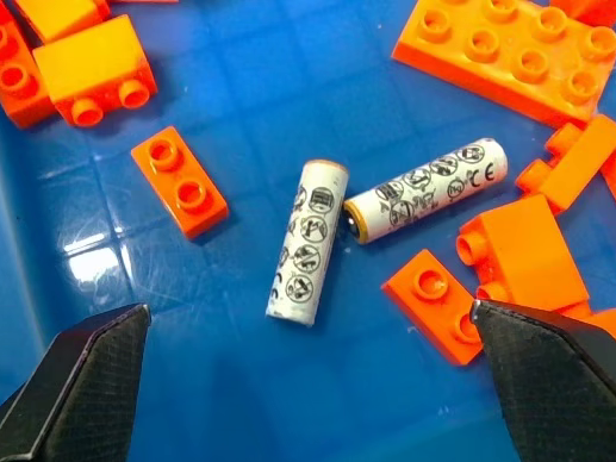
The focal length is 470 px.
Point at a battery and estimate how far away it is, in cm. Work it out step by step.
Position in the image: (466, 172)
Opposite edges: (349, 225), (505, 153)
Size in the image = √((505 − 349)² + (225 − 153)²) = 172 px
Physical size ≈ 5.0 cm
Distance from the camera = focal length × physical size / size in the image = 470 × 5.0 / 172 = 13.7 cm
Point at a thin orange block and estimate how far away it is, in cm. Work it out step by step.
Position in the image: (427, 292)
Opposite edges: (419, 330), (464, 287)
Size in the image = √((464 − 419)² + (330 − 287)²) = 62 px
Physical size ≈ 1.7 cm
Distance from the camera = focal length × physical size / size in the image = 470 × 1.7 / 62 = 12.9 cm
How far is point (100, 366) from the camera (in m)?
0.07
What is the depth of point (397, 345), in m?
0.13
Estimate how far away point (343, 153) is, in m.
0.15
